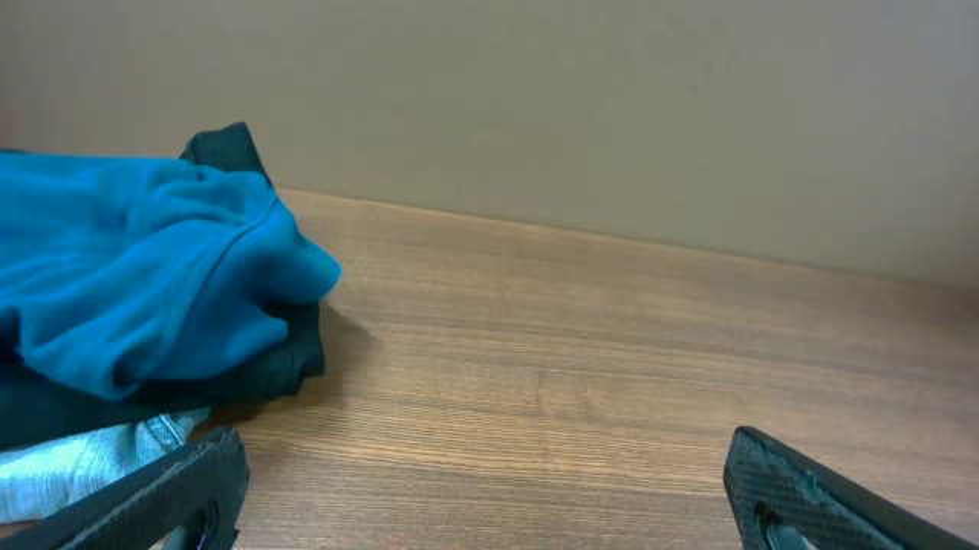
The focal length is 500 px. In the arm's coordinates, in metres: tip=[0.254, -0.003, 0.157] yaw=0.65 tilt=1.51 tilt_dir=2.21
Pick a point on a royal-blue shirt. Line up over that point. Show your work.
Royal-blue shirt: pixel (146, 268)
Where the gripper would land: below the image
Error right in the image ≈ -0.162 m
Error up in the image ≈ 0.149 m
Image right, in the arm's axes = (cos(yaw), sin(yaw)) = (cos(0.65), sin(0.65)) = (0.796, 0.605)
Image up, in the arm's axes = (-sin(yaw), cos(yaw)) = (-0.605, 0.796)
Move = error right × image right + error up × image up = -0.162 × (0.796, 0.605) + 0.149 × (-0.605, 0.796) = (-0.219, 0.021) m
Target = tip + move = (0.254, -0.003) + (-0.219, 0.021) = (0.035, 0.018) m
Distance to move = √((-0.219)² + 0.021²) = 0.220 m
Lined up already (within 0.02 m)? 0.220 ≥ 0.02, so no
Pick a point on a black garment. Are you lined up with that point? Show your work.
Black garment: pixel (230, 153)
Where the gripper would land: below the image
Error right in the image ≈ -0.189 m
Error up in the image ≈ 0.306 m
Image right, in the arm's axes = (cos(yaw), sin(yaw)) = (cos(0.65), sin(0.65)) = (0.796, 0.605)
Image up, in the arm's axes = (-sin(yaw), cos(yaw)) = (-0.605, 0.796)
Move = error right × image right + error up × image up = -0.189 × (0.796, 0.605) + 0.306 × (-0.605, 0.796) = (-0.336, 0.129) m
Target = tip + move = (0.254, -0.003) + (-0.336, 0.129) = (-0.082, 0.126) m
Distance to move = √((-0.336)² + 0.129²) = 0.360 m
Lined up (within 0.02 m)? 0.360 ≥ 0.02, so no
